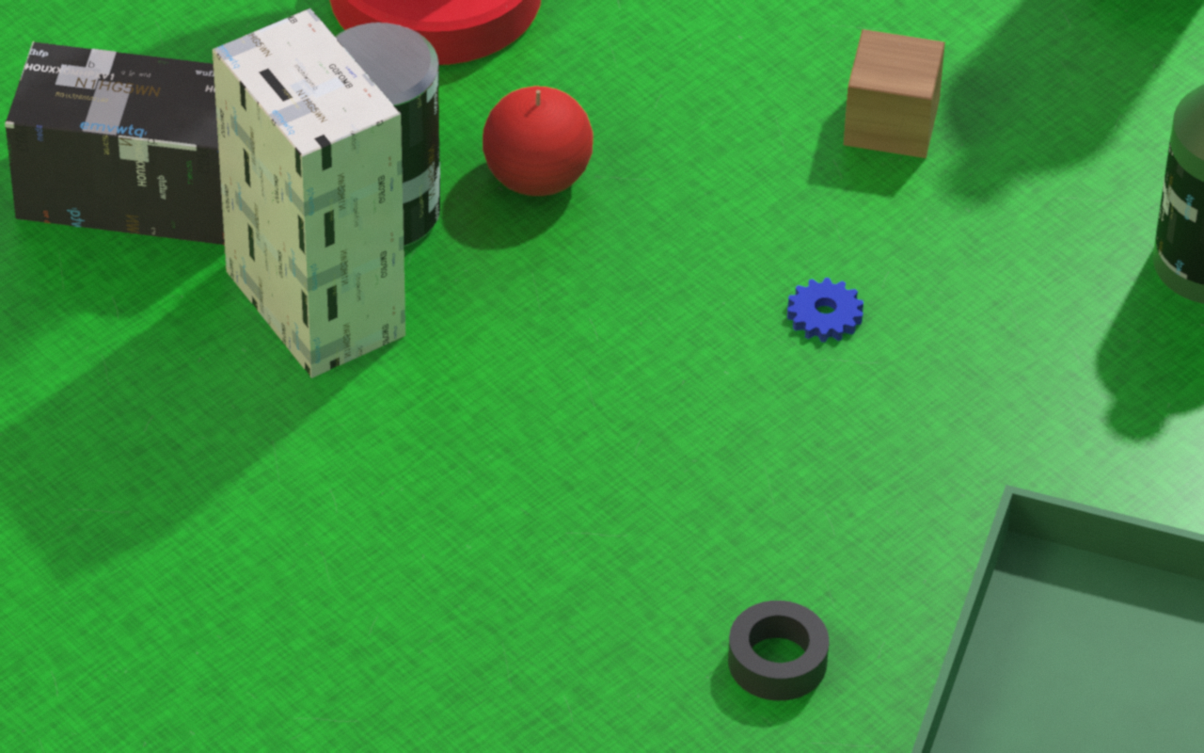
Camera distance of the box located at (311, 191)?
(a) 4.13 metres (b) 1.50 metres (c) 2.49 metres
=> c
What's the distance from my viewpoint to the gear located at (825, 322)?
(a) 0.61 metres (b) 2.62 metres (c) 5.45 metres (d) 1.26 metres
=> b
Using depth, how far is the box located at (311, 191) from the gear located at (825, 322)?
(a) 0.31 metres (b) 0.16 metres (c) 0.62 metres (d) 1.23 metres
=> a
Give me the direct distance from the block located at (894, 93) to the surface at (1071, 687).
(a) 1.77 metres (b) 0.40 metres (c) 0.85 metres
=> b
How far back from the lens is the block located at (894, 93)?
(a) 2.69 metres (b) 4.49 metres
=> a
